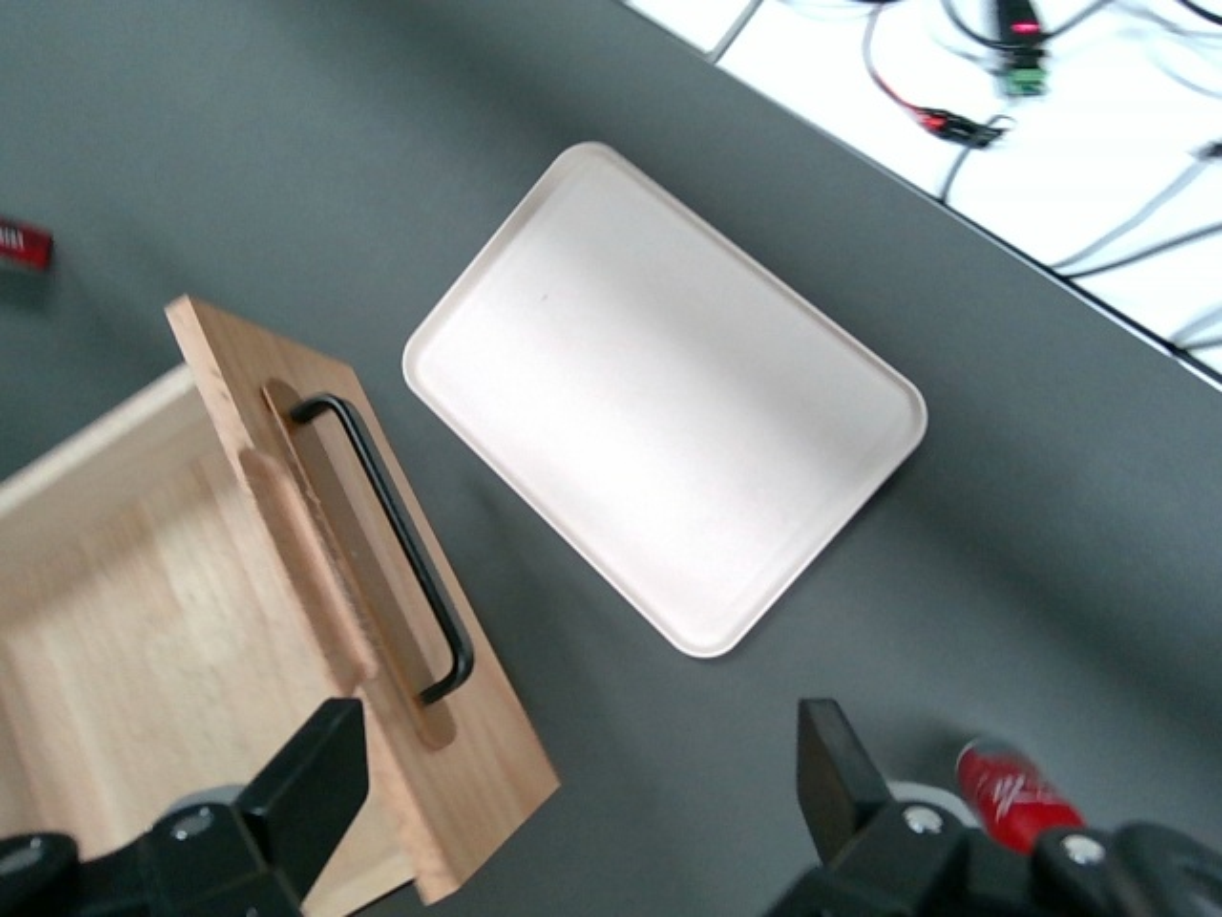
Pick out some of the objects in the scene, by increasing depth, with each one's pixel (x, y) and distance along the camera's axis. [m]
- red soda can: [1014, 803]; 0.435 m
- wooden drawer: [188, 575]; 0.451 m
- white rectangular tray: [699, 432]; 0.606 m
- red box: [25, 247]; 0.767 m

